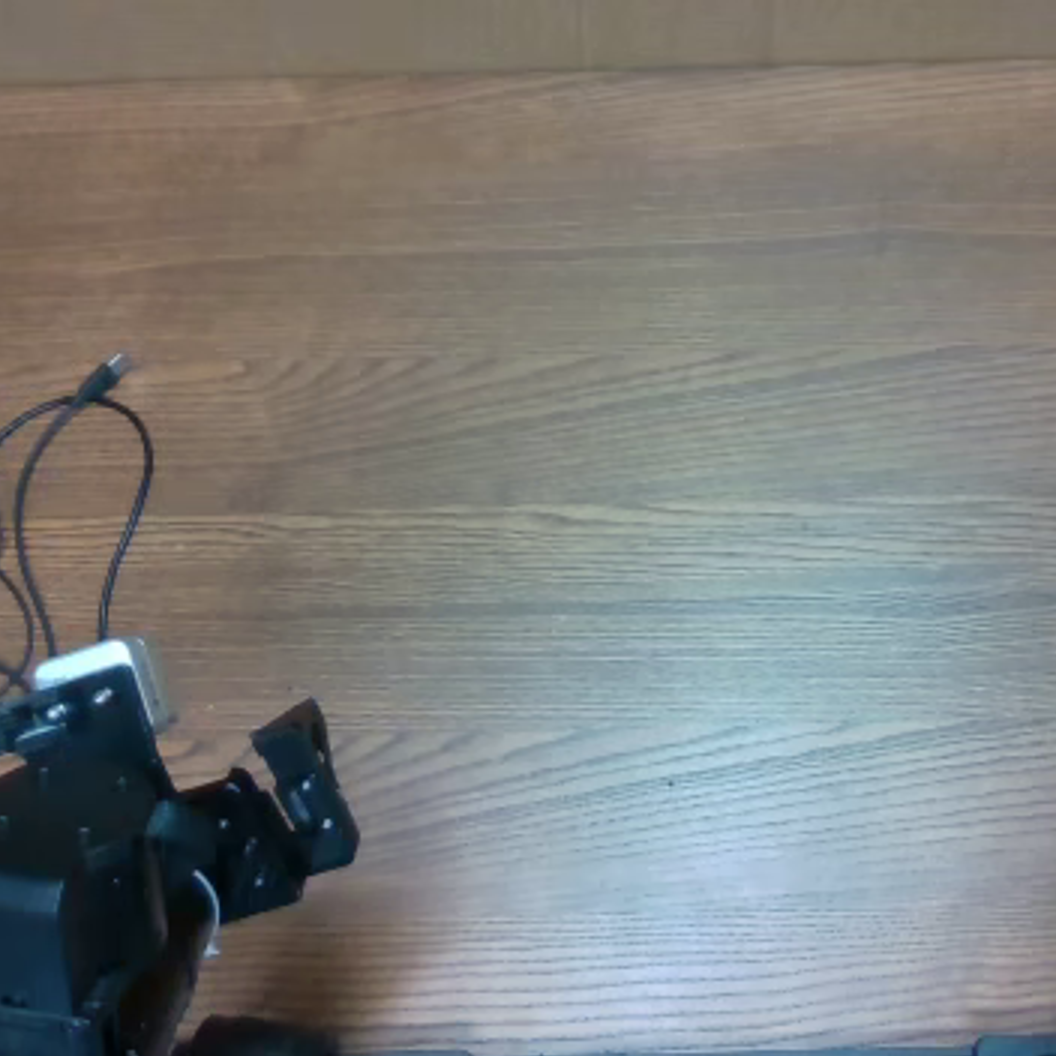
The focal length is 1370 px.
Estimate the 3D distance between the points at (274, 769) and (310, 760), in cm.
1.6
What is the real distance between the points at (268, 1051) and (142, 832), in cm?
29.4
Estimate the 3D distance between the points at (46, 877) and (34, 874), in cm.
0.4
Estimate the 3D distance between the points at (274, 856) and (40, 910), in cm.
15.1
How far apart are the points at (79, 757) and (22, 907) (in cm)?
6.5
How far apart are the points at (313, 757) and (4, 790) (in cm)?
14.4
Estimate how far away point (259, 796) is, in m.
0.559
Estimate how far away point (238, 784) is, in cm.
54.6
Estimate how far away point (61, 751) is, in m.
0.471
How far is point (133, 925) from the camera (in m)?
0.454
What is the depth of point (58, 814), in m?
0.440
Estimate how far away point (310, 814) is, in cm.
57.8
